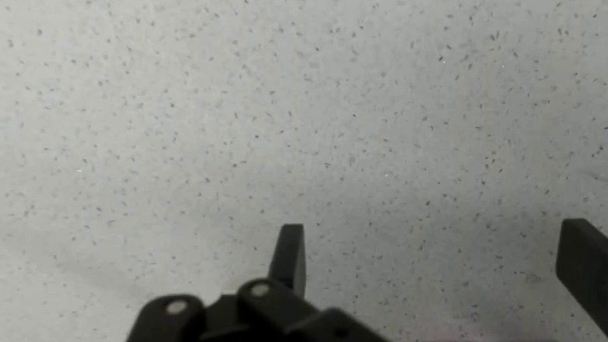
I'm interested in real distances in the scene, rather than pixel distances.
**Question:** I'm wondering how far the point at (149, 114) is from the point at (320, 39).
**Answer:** About 11.4 cm.

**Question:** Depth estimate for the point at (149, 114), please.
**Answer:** About 29.8 cm.

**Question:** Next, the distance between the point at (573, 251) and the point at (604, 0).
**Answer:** About 16.7 cm.

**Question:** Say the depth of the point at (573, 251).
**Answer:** About 14.5 cm.

